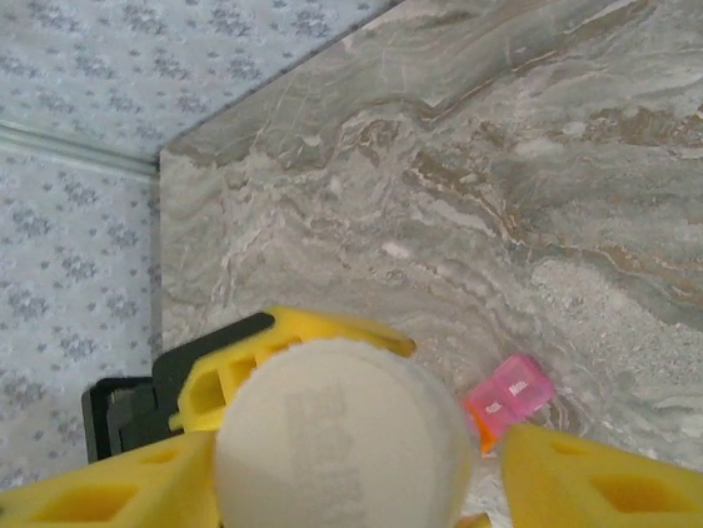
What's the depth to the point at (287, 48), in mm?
Roughly 573mm from the viewpoint.
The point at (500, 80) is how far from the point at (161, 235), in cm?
Approximately 55.9cm.
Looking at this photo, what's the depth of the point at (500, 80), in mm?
I'd say 421mm.
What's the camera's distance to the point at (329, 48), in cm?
It's about 56.2cm away.
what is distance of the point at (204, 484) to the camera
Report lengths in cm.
Roughly 8.4cm from the viewpoint.
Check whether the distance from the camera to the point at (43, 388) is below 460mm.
No.
